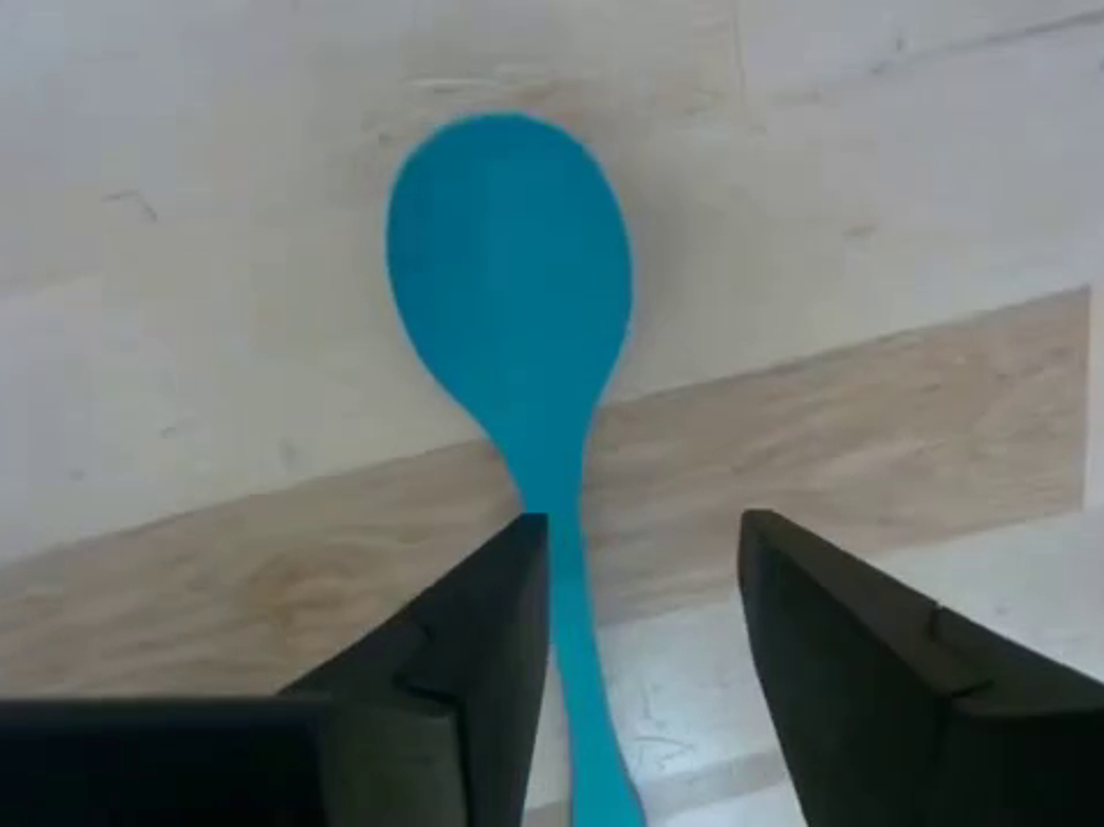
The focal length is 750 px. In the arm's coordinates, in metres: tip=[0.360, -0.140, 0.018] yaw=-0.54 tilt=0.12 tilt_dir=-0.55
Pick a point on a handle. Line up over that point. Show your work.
Handle: at (573, 634)
Going straight down, the gripper lands at: (623, 467)
Gap right in the picture ~ -0.010 m
Gap up in the picture ~ -0.035 m
Picture right, in the arm's axes = (cos(yaw), sin(yaw)) = (cos(-0.54), sin(-0.54)) = (0.858, -0.514)
Picture up, in the arm's axes = (-sin(yaw), cos(yaw)) = (0.514, 0.858)
Move = gap right * picture right + gap up * picture up = -0.010 * (0.858, -0.514) + (-0.035) * (0.514, 0.858) = (-0.027, -0.025) m
Goal = tip + move = (0.360, -0.140) + (-0.027, -0.025) = (0.333, -0.165) m
Length of the move = sqrt((-0.027)**2 + (-0.025)**2) = 0.037 m
Lined up before moving (within 0.02 m)? 0.037 >= 0.02, so no
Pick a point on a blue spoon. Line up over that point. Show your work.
Blue spoon: at (506, 241)
Going straight down, the gripper lands at: (623, 467)
Gap right in the picture ~ -0.020 m
Gap up in the picture ~ 0.042 m
Picture right, in the arm's axes = (cos(yaw), sin(yaw)) = (cos(-0.54), sin(-0.54)) = (0.858, -0.514)
Picture up, in the arm's axes = (-sin(yaw), cos(yaw)) = (0.514, 0.858)
Move = gap right * picture right + gap up * picture up = -0.020 * (0.858, -0.514) + 0.042 * (0.514, 0.858) = (0.004, 0.046) m
Goal = tip + move = (0.360, -0.140) + (0.004, 0.046) = (0.364, -0.094) m
Length of the move = sqrt(0.004**2 + 0.046**2) = 0.046 m
Lined up before moving (within 0.02 m)? 0.046 >= 0.02, so no
